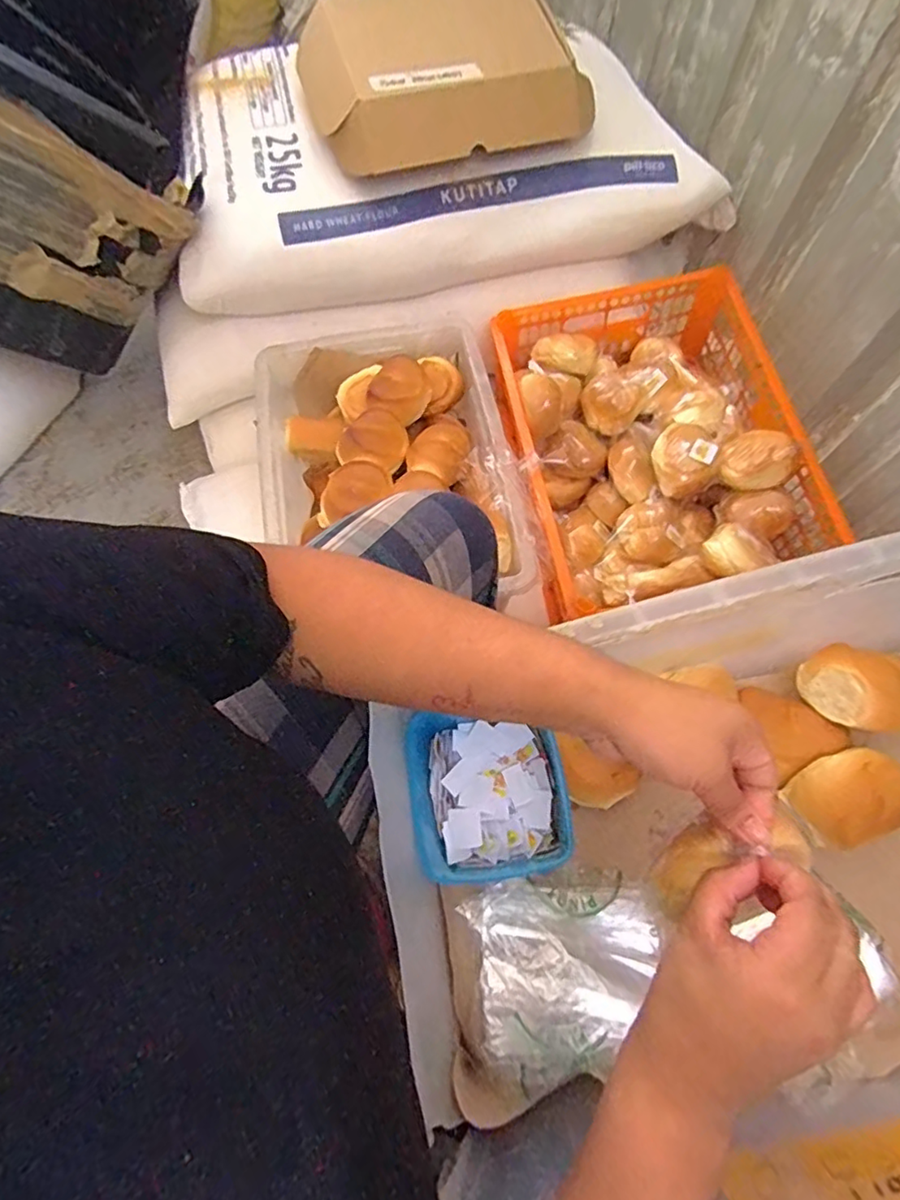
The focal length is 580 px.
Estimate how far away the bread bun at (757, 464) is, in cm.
66.8
